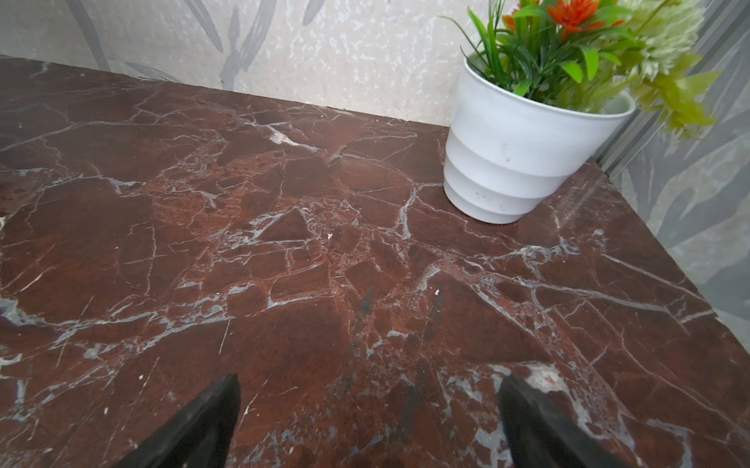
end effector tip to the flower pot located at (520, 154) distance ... 19.2 cm.
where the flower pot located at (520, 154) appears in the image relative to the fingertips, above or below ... Above.
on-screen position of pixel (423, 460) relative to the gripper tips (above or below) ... Below.
